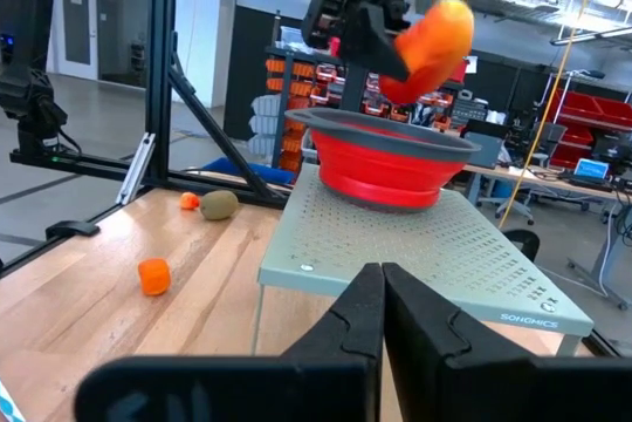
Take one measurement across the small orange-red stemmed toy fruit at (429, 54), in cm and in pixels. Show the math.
Actual size ≈ 5.5 cm
Edges: (409, 31), (448, 76)
Size in the image = sqrt((448 - 409)^2 + (76 - 31)^2) = 60 px
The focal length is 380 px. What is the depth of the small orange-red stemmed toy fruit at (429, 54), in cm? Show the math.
Distance = focal length * actual size / size in the image = 380 * 5.5 / 60 = 34.8 cm
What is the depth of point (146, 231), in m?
0.577
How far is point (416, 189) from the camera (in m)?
0.384
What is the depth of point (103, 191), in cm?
283.5
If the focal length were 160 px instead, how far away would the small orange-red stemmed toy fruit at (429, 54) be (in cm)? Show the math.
Distance = focal length * actual size / size in the image = 160 * 5.5 / 60 = 14.7 cm
